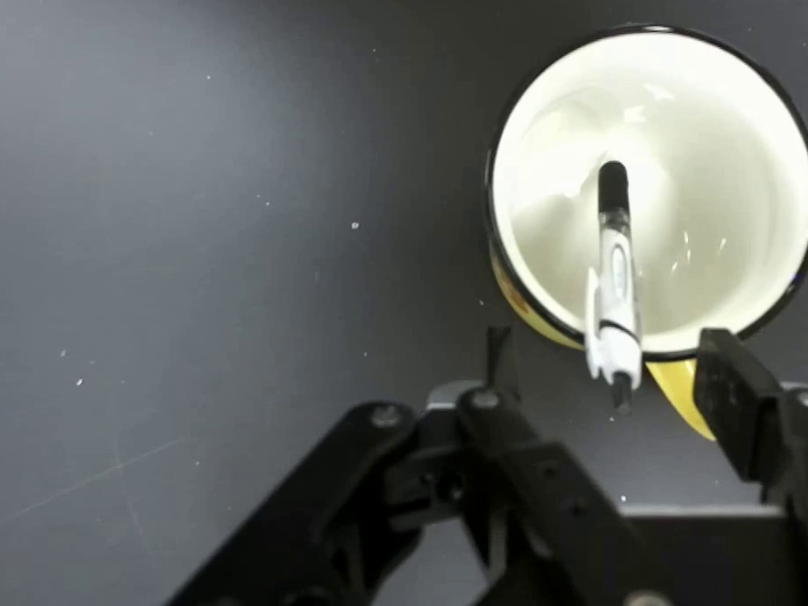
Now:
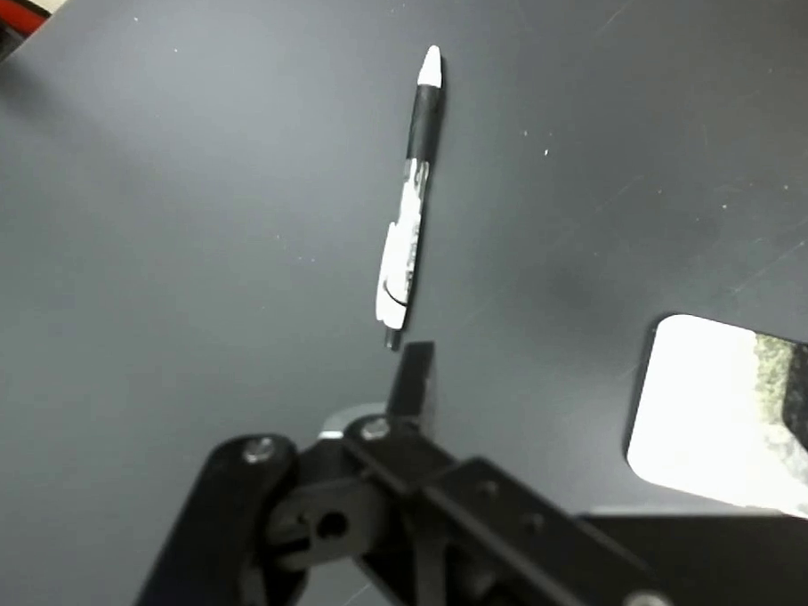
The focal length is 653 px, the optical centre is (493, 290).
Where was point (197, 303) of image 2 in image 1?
out of view
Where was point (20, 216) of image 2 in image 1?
out of view
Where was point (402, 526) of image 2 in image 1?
on the gripper
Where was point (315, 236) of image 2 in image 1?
out of view
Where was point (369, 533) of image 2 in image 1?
on the gripper
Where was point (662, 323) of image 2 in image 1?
out of view
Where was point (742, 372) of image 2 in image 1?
out of view
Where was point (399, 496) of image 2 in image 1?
on the gripper
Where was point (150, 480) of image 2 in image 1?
out of view
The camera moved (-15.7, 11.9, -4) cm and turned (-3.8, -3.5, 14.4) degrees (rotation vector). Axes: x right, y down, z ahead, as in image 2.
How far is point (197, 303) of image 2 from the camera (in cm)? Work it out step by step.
Match in image 1: out of view, so can't triangulate
Depth by eye ~ 30.7 cm
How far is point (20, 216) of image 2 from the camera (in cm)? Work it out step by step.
Match in image 1: out of view, so can't triangulate
Depth by eye ~ 31.3 cm
